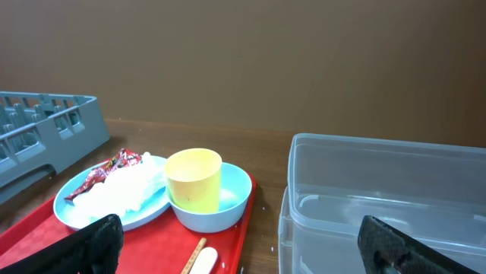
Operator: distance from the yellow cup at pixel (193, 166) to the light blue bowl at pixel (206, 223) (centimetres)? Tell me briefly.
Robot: Approximately 8cm.
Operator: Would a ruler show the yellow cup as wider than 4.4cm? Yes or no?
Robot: Yes
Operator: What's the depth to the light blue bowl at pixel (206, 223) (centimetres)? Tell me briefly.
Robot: 31cm from the camera.
